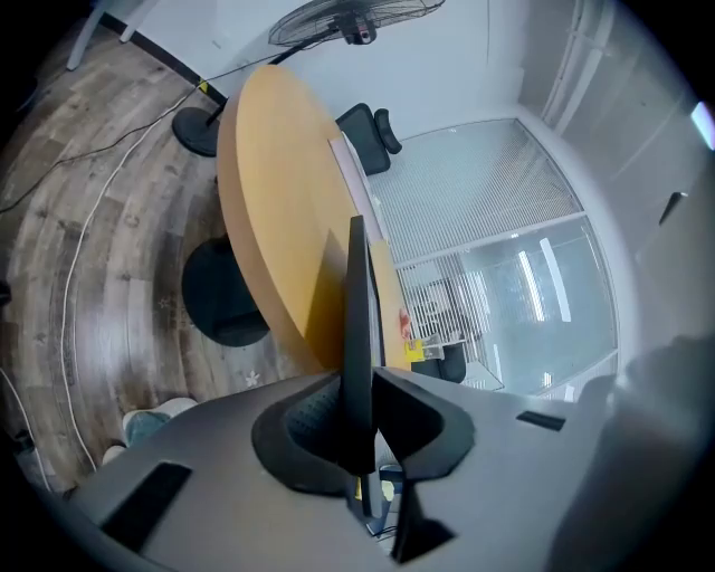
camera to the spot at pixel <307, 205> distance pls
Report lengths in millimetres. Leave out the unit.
154
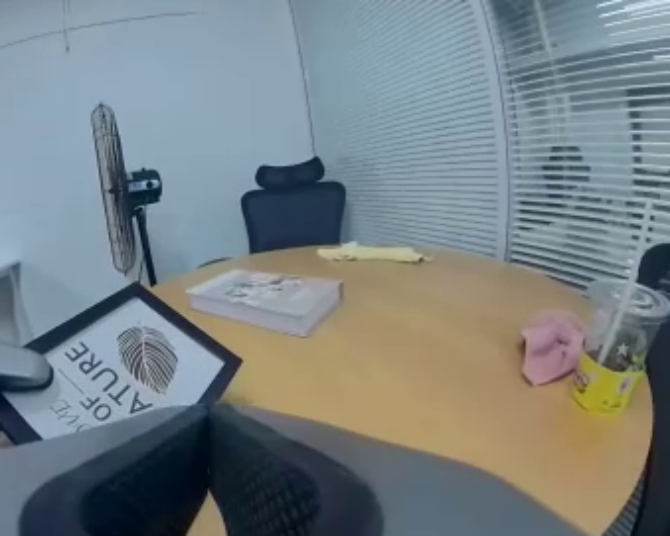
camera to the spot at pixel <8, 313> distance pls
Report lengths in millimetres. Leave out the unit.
1108
